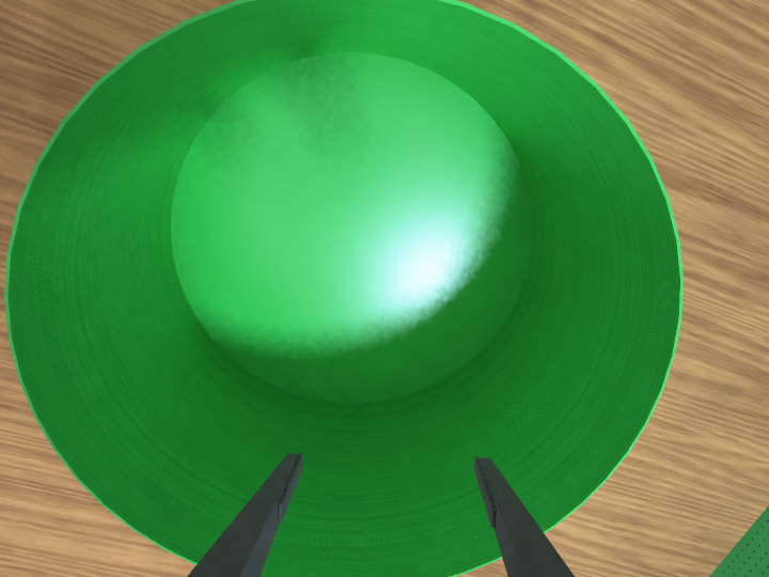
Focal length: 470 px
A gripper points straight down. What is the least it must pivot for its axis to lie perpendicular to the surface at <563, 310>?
Approx. 89 degrees
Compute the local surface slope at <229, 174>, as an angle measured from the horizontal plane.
Approx. 0 degrees
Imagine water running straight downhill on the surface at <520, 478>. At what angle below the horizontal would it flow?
Approx. 90 degrees
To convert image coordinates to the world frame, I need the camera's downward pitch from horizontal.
Approx. 68 degrees
